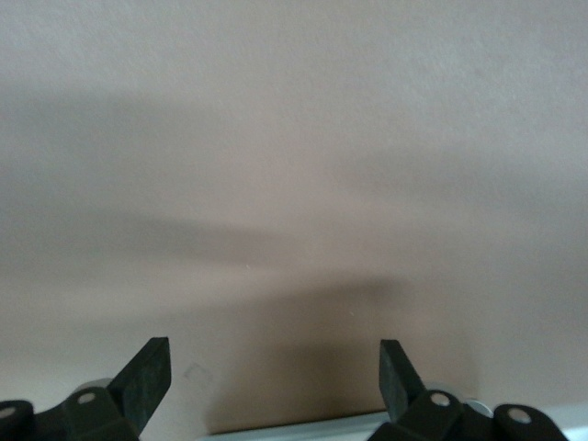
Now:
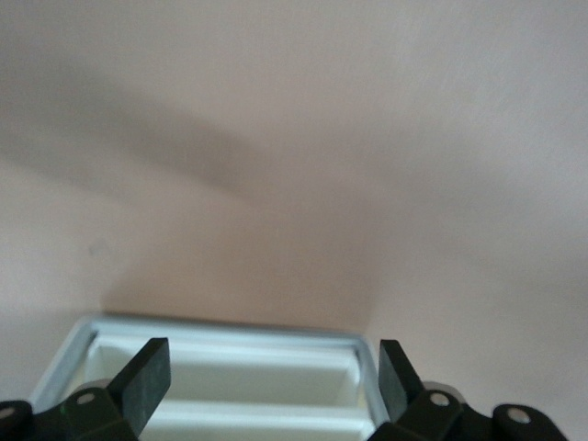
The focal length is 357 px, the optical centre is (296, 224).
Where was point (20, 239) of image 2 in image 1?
hidden
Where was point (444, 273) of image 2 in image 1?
[546, 309]
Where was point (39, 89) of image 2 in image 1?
[119, 246]
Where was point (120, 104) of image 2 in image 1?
[184, 238]
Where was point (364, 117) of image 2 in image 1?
[402, 182]
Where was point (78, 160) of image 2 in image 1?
[160, 295]
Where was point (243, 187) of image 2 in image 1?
[307, 280]
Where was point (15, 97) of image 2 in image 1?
[103, 259]
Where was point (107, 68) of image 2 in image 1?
[168, 213]
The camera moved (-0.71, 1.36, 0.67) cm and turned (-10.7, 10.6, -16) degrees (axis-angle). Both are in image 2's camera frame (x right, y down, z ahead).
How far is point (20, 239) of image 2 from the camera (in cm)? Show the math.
Same point in image 1: hidden, so can't triangulate
Depth ≈ 29.7 cm
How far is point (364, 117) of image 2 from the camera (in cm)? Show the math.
Same point in image 1: (402, 182)
Lens distortion: small
With the camera's turn undone = (402, 182) rotated by (10.7, -10.6, 16) degrees = (353, 138)
Disparity in y = 138 - 117 = 21 px
Pixels from centre = 138 - 224 = -86 px
Depth = (focal length * move down - pixels from centre * move ahead) / disparity = (357 * 1.36 - (-86) * 0.67) / 21 = (485.52 - (-57.62)) / 21 = 543.14 / 21 = 25.9 cm
